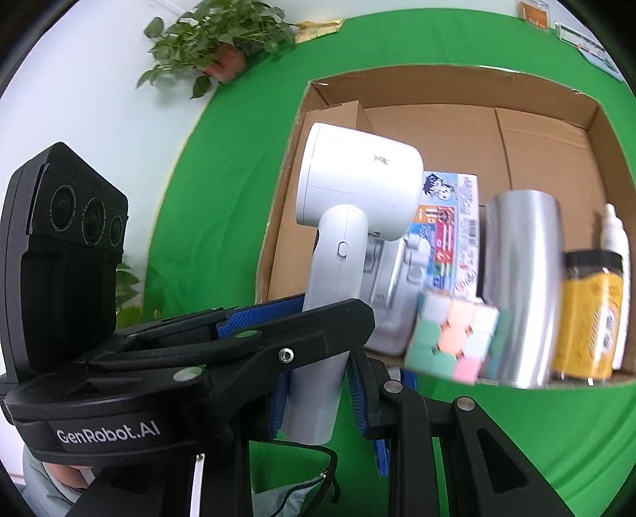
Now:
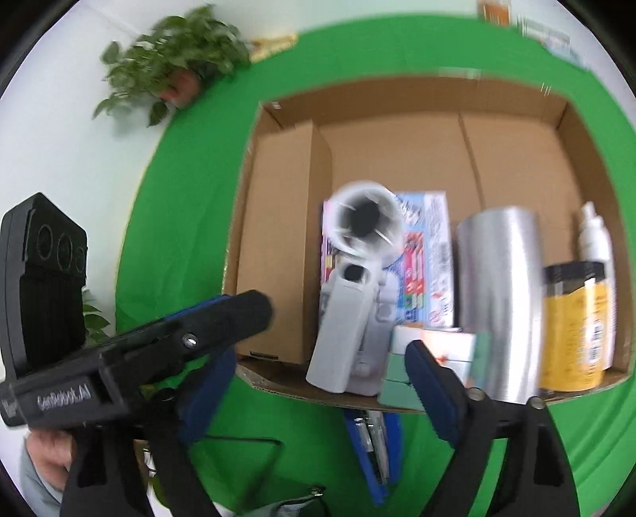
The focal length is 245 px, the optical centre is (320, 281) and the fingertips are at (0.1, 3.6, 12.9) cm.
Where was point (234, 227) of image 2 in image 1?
[280, 189]
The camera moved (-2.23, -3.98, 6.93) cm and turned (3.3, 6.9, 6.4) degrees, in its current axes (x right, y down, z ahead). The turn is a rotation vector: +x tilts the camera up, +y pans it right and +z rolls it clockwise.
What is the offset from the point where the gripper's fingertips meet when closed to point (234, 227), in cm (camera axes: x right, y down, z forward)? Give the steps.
Match in image 1: (280, 189)
Lens distortion: too large to triangulate
Depth ≈ 22.8 cm
Right of the camera ≈ -8.5 cm
Down from the camera ≈ -5.4 cm
Offset = (right, down, depth) − fingertips = (-8.5, -5.4, 22.8) − (0.1, 3.6, 12.9) = (-8.6, -9.0, 9.9) cm
Would closing now pinch that exact spot? no
